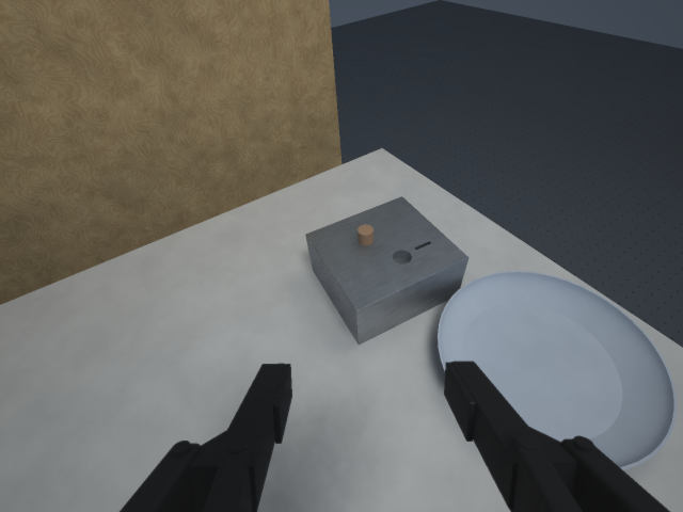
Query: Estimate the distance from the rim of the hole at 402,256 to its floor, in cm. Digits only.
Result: 1.3
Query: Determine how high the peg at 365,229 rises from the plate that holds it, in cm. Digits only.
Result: 1.9
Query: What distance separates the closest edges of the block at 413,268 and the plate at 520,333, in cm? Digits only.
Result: 0.7
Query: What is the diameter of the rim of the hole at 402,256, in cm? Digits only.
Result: 2.4
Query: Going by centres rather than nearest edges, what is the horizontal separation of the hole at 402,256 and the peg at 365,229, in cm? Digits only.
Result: 5.5
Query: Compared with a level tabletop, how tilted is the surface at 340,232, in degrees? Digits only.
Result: 0
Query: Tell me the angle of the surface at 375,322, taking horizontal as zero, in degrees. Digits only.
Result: 90
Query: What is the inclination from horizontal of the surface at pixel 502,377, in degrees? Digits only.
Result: 0
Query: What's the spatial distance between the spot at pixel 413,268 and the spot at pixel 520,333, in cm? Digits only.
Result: 16.1
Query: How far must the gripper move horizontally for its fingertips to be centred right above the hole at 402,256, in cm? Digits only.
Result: 24.5
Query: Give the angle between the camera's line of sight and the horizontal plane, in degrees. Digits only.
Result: 47
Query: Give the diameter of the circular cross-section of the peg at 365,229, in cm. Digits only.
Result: 2.0
